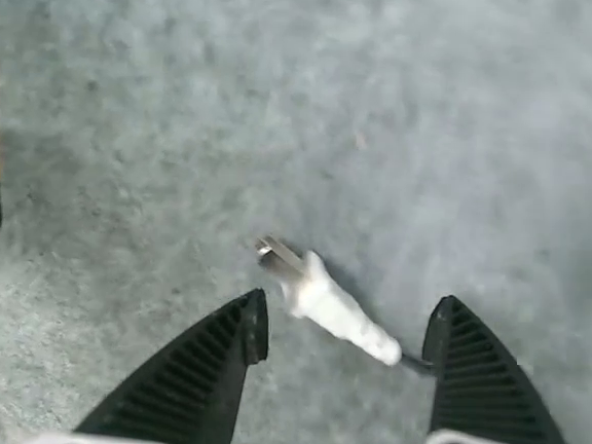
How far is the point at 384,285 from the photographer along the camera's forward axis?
0.14 meters

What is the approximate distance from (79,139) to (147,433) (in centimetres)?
9.5

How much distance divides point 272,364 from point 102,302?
6.4 centimetres

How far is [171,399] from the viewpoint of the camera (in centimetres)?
8.8

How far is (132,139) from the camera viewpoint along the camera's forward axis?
0.452 feet

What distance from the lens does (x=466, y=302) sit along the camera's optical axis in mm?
140

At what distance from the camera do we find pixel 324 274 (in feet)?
0.46

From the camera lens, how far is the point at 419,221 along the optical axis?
0.436 ft

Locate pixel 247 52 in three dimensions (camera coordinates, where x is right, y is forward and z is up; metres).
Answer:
(-0.013, 0.122, 0.045)

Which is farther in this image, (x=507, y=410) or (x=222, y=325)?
(x=222, y=325)

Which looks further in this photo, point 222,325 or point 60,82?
point 60,82

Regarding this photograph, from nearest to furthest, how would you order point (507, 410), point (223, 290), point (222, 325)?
point (507, 410)
point (222, 325)
point (223, 290)

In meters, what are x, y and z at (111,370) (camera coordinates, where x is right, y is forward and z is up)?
(-0.070, 0.177, -0.056)

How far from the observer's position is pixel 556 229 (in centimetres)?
12.7

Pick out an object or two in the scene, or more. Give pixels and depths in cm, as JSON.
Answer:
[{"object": "loose white two-prong plug", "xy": [323, 303], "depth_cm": 14.0}, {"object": "grey carpet", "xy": [420, 104], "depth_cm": 12.0}]

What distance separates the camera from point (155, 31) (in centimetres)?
12.4

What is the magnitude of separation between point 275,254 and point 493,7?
0.09 m

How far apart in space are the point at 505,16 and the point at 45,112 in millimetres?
129
